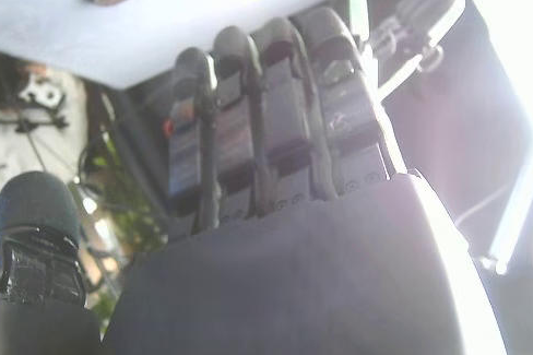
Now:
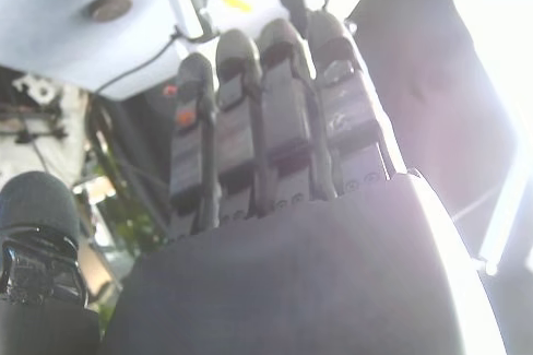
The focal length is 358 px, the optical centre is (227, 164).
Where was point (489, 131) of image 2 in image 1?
[502, 126]
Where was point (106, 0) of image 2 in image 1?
out of view
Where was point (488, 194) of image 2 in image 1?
[499, 191]
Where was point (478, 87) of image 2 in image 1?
[492, 81]
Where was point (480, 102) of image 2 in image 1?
[493, 96]
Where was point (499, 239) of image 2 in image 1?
[510, 237]
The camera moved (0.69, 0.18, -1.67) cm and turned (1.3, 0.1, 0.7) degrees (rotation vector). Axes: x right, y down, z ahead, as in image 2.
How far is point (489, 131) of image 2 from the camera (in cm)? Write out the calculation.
Same point in image 1: (502, 126)
Lens distortion: small
Corrected for the turn = (502, 126) rotated by (-1.3, -0.1, -0.7) degrees = (500, 131)
Shift in x = 500 - 489 = 11 px
Pixels from centre = 500 - 227 = 273 px
Depth = (focal length * move right - pixels from centre * move ahead) / shift = (358 * 0.69 - 273 * (-1.67)) / 11 = (247.02 - (-455.91)) / 11 = 702.93 / 11 = 63.9 cm
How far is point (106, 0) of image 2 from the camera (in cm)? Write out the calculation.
Same point in image 1: out of view, so can't triangulate
Depth: about 33.2 cm
